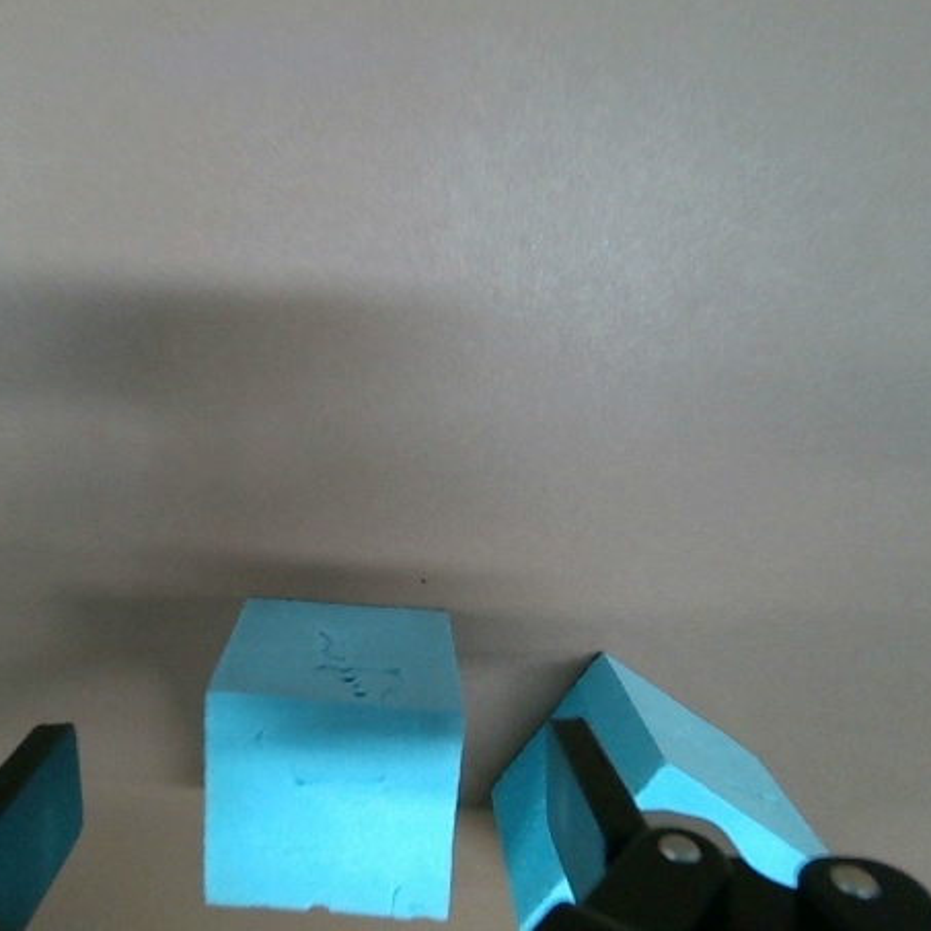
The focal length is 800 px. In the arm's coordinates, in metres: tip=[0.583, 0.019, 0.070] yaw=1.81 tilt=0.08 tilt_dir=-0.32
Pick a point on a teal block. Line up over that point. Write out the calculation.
Teal block: pixel (333, 777)
Going straight down, the gripper lands at: (334, 619)
Gap right in the picture ≈ 0.002 m
Gap up in the picture ≈ -0.026 m
Picture right, in the arm's axes = (cos(yaw), sin(yaw)) = (cos(1.81), sin(1.81)) = (-0.237, 0.972)
Picture up, in the arm's axes = (-sin(yaw), cos(yaw)) = (-0.972, -0.237)
Move = gap right × picture right + gap up × picture up = 0.002 × (-0.237, 0.972) + (-0.026) × (-0.972, -0.237) = (0.025, 0.008) m
Goal = tip + move = (0.583, 0.019) + (0.025, 0.008) = (0.608, 0.027) m
Distance to move = √(0.025² + 0.008²) = 0.026 m
Lined up already (within 0.02 m)? 0.026 ≥ 0.02, so no
